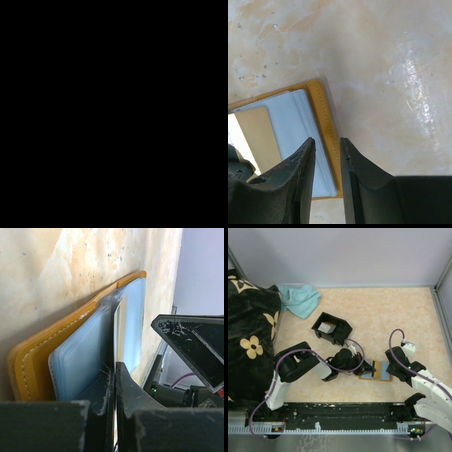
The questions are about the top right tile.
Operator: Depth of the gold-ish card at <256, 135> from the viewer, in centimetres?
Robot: 17.2
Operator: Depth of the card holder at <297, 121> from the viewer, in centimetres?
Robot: 16.6
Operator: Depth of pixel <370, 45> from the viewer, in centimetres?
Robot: 15.1
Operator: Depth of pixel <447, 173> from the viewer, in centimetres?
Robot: 16.8
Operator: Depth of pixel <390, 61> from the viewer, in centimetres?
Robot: 15.2
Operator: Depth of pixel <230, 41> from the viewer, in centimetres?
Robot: 16.1
